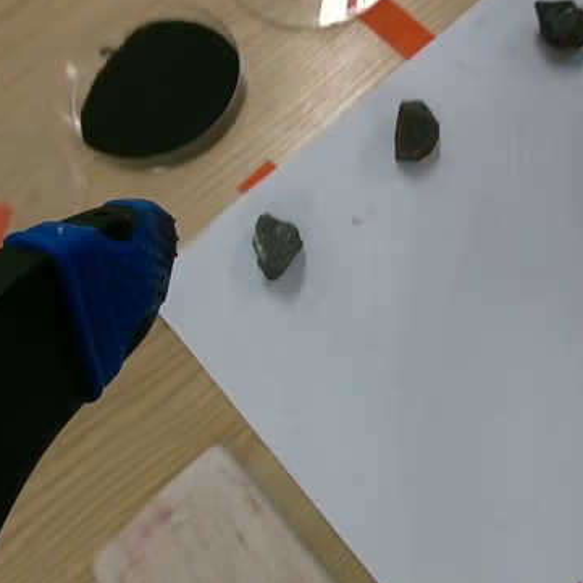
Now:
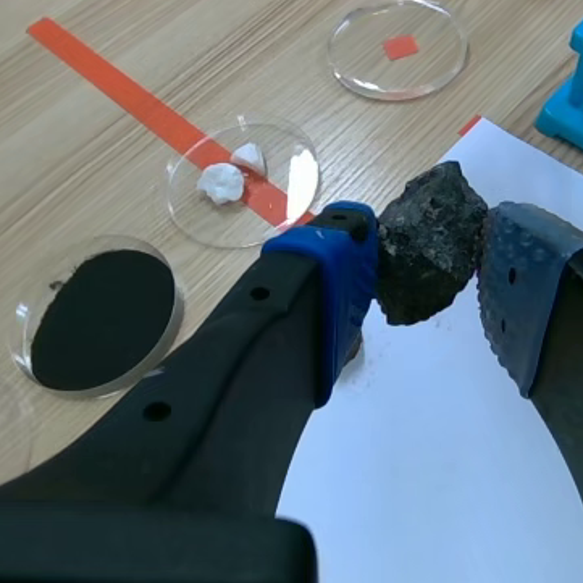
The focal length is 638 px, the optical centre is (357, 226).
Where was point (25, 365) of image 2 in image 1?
[75, 129]
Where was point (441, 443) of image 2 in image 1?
[515, 248]
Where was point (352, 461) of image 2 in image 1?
[421, 256]
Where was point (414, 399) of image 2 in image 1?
[490, 203]
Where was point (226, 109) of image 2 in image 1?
out of view
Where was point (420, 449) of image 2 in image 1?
[492, 252]
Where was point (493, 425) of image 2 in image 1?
[571, 236]
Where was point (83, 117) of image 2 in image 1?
out of view
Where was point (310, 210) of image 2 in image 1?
out of view
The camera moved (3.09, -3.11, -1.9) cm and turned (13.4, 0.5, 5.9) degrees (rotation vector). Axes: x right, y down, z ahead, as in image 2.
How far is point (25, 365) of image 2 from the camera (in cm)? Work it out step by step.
Same point in image 1: (75, 129)
Lens distortion: small
With the camera's turn undone = (75, 129) rotated by (-13.4, -0.5, -5.9) degrees = (68, 309)
Disparity in y = 309 - 365 = -56 px
Pixels from centre = 309 - 226 = 83 px
Depth = (focal length * move down - pixels from centre * move ahead) / disparity = (638 * (-3.11) - 83 * (-1.9)) / (-56) = (-1984.18 - (-157.7)) / (-56) = -1826.48 / (-56) = 32.6 cm
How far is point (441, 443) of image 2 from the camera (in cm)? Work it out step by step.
Same point in image 1: (515, 248)
Lens distortion: small
With the camera's turn undone = (515, 248) rotated by (-13.4, -0.5, -5.9) degrees = (524, 384)
Disparity in x = 524 - 441 = 83 px
Pixels from centre = 524 - 357 = 167 px
Depth = (focal length * move right - pixels from centre * move ahead) / disparity = (638 * 3.09 - 167 * (-1.9)) / 83 = (1971.42 - (-317.3)) / 83 = 2288.72 / 83 = 27.6 cm
